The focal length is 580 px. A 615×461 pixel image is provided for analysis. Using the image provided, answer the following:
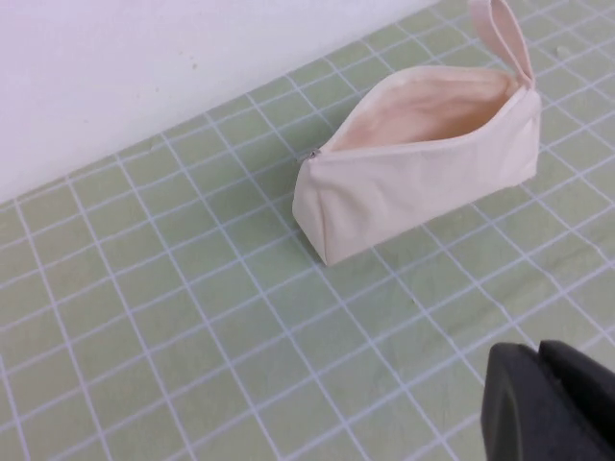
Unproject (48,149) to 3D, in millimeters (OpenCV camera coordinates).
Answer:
(-235, -82, 538)

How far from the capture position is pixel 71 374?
42.6 cm

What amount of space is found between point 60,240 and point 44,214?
37mm

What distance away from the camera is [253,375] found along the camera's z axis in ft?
1.360

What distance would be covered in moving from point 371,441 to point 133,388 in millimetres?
171

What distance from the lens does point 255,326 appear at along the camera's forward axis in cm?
43.9

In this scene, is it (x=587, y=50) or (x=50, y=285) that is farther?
(x=587, y=50)

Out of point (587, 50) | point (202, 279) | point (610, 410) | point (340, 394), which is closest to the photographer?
point (610, 410)

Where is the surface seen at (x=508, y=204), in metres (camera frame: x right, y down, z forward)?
(0.173, -0.029, 0.493)

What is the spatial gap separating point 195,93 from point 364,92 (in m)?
0.172

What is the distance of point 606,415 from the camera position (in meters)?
0.086

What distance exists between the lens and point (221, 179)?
1.753 ft

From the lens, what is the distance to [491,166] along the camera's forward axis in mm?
429

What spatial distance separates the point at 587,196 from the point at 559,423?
463 millimetres

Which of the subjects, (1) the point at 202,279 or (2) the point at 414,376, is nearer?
(2) the point at 414,376

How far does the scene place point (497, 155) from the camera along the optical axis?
424 millimetres

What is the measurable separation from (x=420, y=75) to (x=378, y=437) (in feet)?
0.867

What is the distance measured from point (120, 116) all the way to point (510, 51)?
0.352 metres

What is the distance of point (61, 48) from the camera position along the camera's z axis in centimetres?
48.6

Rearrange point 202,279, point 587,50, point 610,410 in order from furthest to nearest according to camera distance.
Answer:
point 587,50
point 202,279
point 610,410

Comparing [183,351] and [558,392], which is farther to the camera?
[183,351]

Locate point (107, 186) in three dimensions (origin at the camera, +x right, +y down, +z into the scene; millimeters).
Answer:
(-181, -48, 538)

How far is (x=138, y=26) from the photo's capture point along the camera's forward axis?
0.511m
